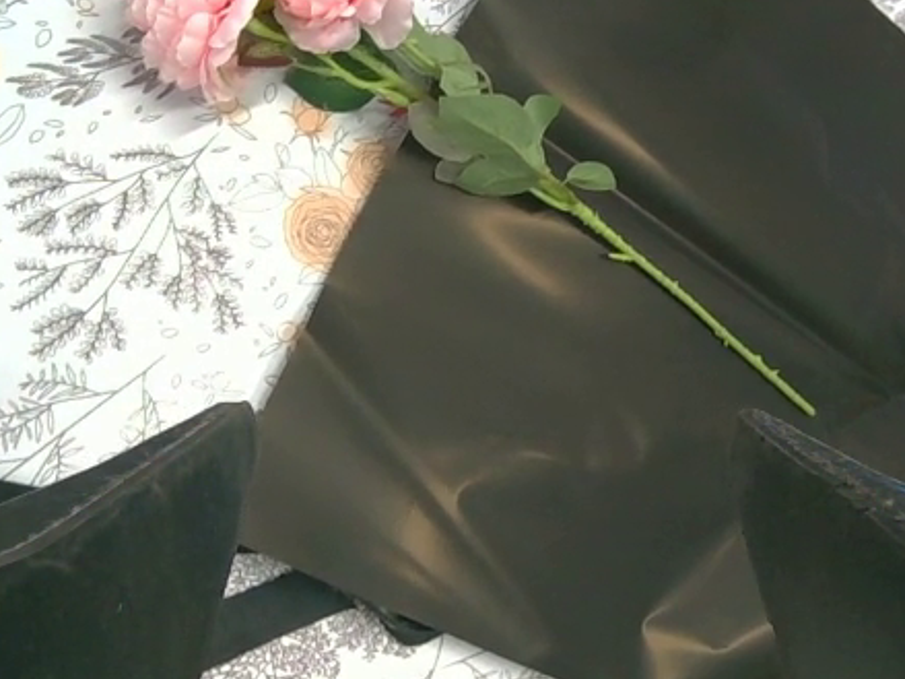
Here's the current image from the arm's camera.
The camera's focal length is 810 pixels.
how far is the dark glossy wrapping paper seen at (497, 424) off the gripper centerline, left or right in m? Tell me briefly. Just about 0.001 m to the right.
how far is the thin green stem seen at (580, 211) off the gripper centerline, left or right in m? Tell me briefly. Just about 0.044 m to the right.
If the hand keeps moving straight where it points, how far until the fingertips are level with the dark glossy wrapping paper in m? Tell me briefly. 0.139 m ahead.
What forward advance puts the fingertips level with the thin green stem seen at (580, 211) in m? Answer in a sentence. I'd say 0.242 m.
